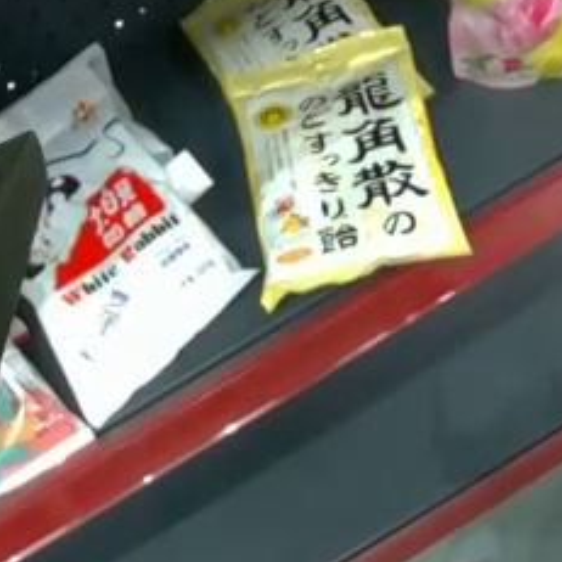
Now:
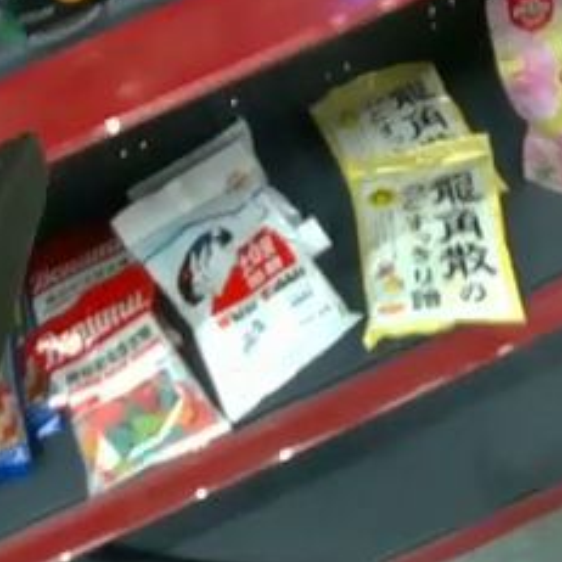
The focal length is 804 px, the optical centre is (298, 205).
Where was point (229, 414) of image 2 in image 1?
[91, 419]
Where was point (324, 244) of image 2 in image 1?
[204, 184]
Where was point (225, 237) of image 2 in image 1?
[70, 185]
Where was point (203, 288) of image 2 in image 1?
[43, 255]
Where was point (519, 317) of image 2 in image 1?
[462, 248]
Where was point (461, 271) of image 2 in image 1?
[381, 197]
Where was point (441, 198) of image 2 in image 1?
[349, 108]
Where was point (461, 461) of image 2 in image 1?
[413, 439]
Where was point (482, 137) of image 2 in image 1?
[397, 29]
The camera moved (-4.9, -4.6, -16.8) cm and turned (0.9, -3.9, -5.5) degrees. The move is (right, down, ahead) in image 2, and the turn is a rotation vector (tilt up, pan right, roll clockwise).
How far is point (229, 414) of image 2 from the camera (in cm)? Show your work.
Same point in image 1: (91, 419)
Lens distortion: small
Without the rotation = (91, 419) rotated by (-0.9, 3.9, 5.5) degrees = (128, 411)
Disparity in x = 128 - 229 = -101 px
Pixels from centre = 128 - 298 = -170 px
Depth = (focal length × move right - pixels from centre × move ahead) / disparity = (804 × (-4.9) - (-170) × (-16.8)) / (-101) = (-3939.6 - 2856) / (-101) = -6795.6 / (-101) = 67.3 cm
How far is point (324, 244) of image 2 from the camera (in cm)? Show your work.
Same point in image 1: (204, 184)
Lens distortion: small
Without the rotation = (204, 184) rotated by (-0.9, 3.9, 5.5) degrees = (261, 190)
Disparity in x = 261 - 324 = -63 px
Pixels from centre = 261 - 298 = -37 px
Depth = (focal length × move right - pixels from centre × move ahead) / disparity = (804 × (-4.9) - (-37) × (-16.8)) / (-63) = (-3939.6 - 621.6) / (-63) = -4561.2 / (-63) = 72.4 cm
